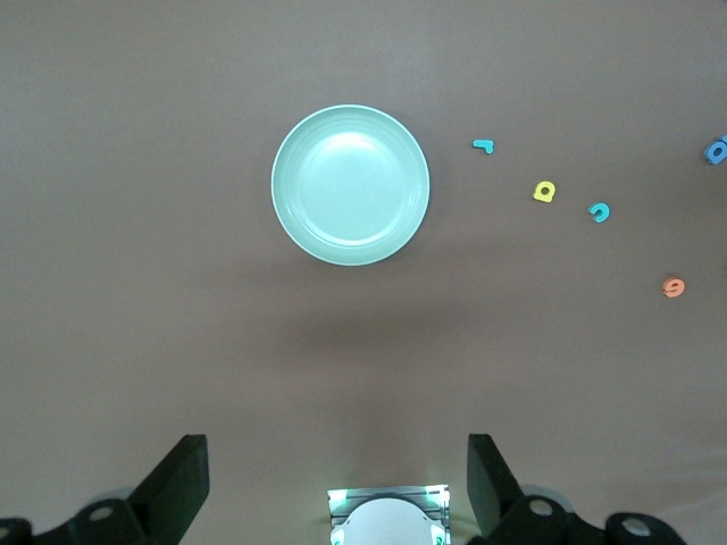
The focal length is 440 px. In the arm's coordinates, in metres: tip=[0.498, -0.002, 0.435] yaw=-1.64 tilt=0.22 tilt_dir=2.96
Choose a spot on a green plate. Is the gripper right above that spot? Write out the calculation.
Green plate: pixel (349, 167)
Where the gripper would land: (366, 223)
Offset right in the picture ≈ -0.021 m
Offset up in the picture ≈ 0.072 m
Picture right, in the arm's axes = (cos(yaw), sin(yaw)) = (cos(-1.64), sin(-1.64)) = (-0.069, -0.998)
Picture up, in the arm's axes = (-sin(yaw), cos(yaw)) = (0.998, -0.069)
Move = offset right · picture right + offset up · picture up = -0.021 · (-0.069, -0.998) + 0.072 · (0.998, -0.069) = (0.073, 0.016) m
New position = tip + move = (0.498, -0.002) + (0.073, 0.016) = (0.571, 0.014) m
Distance to move = √(0.073² + 0.016²) = 0.075 m
Lined up (within 0.02 m)? 0.075 ≥ 0.02, so no
